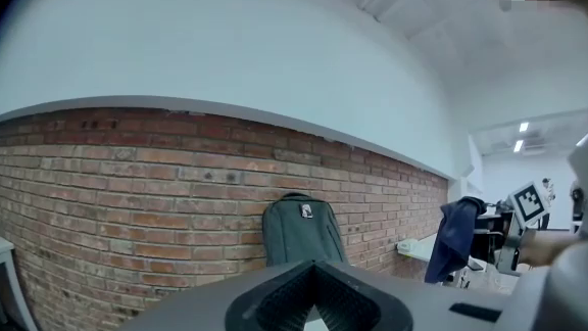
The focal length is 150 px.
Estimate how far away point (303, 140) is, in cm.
70.4
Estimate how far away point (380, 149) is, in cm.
80.6
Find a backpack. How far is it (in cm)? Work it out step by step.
Position in the image: (299, 224)
Endpoints: (262, 230), (337, 226)
Size in pixels = sqrt((337 - 262)^2 + (230 - 226)^2) = 75 px
Real size ≈ 26.8 cm
Distance from the camera = focal length * real size / size in pixels = 150 * 26.8 / 75 = 53.6 cm
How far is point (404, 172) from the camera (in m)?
1.103
